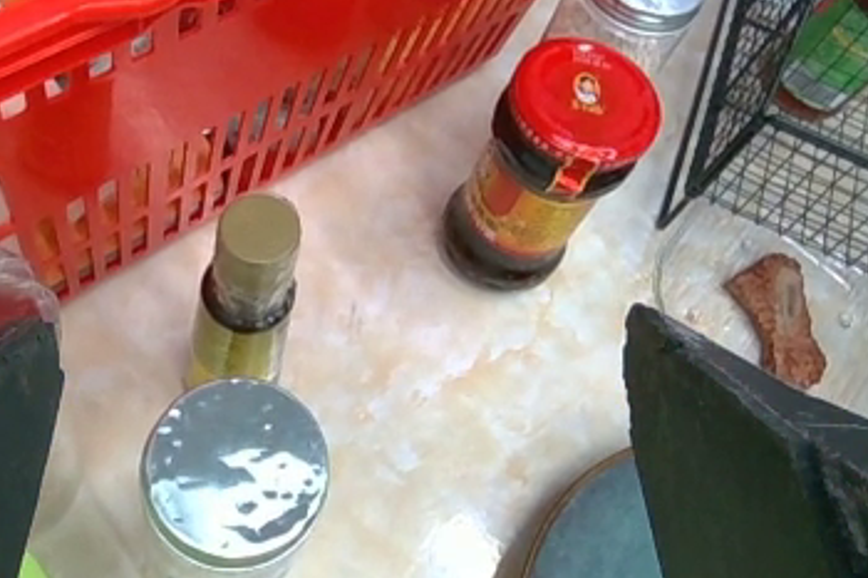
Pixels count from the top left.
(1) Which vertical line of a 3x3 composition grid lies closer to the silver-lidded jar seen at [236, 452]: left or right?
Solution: left
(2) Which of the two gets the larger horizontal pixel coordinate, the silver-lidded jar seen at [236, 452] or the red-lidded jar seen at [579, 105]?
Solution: the red-lidded jar
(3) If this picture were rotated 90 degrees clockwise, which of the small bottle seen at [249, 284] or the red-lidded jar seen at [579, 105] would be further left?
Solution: the small bottle
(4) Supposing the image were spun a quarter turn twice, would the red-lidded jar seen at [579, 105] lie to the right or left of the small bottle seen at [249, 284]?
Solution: left
